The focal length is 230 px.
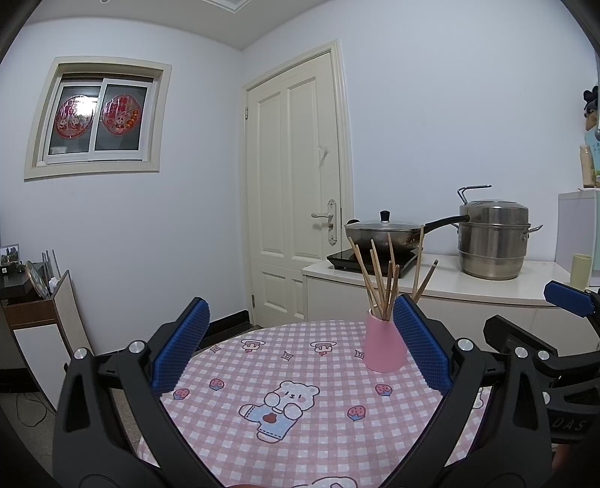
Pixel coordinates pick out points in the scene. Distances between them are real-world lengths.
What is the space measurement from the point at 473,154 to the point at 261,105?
148.0cm

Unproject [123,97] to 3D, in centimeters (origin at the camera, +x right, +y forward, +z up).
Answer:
(-127.3, 107.3, 95.2)

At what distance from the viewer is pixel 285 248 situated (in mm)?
1561

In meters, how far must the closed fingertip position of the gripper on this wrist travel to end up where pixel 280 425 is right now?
0.253

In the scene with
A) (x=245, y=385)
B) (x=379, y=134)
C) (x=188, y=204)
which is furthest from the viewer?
(x=188, y=204)

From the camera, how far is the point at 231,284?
180.3 cm

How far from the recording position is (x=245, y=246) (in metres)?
1.833

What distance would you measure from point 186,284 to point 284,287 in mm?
724

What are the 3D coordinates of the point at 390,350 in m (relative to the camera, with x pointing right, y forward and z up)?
(0.146, 0.329, -0.197)

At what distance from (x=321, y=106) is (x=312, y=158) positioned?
33.7 centimetres

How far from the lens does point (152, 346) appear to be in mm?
65

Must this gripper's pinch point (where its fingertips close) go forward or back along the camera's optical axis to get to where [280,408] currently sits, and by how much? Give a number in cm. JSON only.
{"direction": "forward", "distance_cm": 13.7}

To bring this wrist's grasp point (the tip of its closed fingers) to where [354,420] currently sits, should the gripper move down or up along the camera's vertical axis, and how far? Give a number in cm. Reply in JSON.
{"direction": "down", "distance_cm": 22.6}

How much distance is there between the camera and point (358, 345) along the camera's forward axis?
1.419 feet

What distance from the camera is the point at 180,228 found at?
1463 millimetres

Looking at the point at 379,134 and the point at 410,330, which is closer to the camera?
the point at 410,330

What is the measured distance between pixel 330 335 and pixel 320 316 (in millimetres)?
300

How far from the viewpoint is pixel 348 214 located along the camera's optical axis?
122.6cm

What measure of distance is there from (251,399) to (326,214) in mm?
1089

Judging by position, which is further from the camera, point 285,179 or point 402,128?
point 285,179

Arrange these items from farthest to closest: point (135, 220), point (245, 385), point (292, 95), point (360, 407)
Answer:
point (292, 95)
point (135, 220)
point (245, 385)
point (360, 407)

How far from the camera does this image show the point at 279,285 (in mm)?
1634

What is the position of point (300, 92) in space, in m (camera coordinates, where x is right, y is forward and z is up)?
(-0.011, 1.349, 0.921)

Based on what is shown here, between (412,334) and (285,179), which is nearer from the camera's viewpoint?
(412,334)

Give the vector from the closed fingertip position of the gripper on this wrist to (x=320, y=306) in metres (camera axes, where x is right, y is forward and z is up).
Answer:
(0.066, 0.647, -0.225)

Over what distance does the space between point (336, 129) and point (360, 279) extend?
0.892 m

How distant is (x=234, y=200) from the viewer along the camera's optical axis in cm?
179.3
